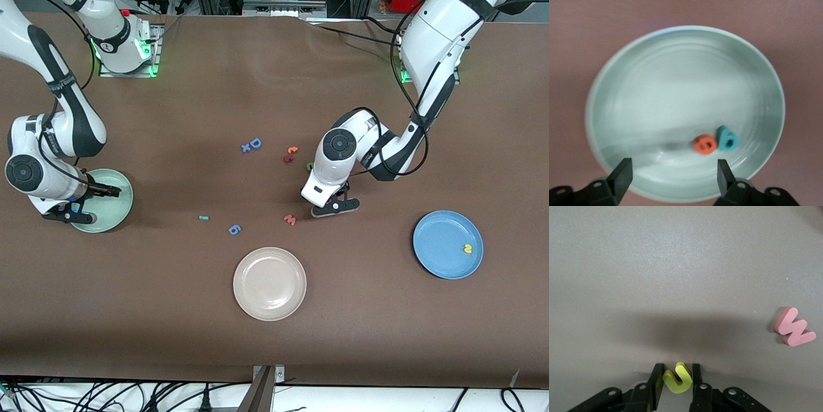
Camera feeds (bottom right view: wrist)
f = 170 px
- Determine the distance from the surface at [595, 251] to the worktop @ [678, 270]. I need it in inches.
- Just about 2.9 inches.
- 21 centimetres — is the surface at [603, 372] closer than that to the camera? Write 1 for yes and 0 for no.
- 1
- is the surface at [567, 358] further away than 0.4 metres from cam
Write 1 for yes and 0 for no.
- 0
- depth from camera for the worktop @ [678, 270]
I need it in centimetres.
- 14.5 centimetres.
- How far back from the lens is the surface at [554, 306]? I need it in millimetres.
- Somewhere near 148 millimetres.
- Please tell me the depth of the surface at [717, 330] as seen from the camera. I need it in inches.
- 6.0 inches from the camera.
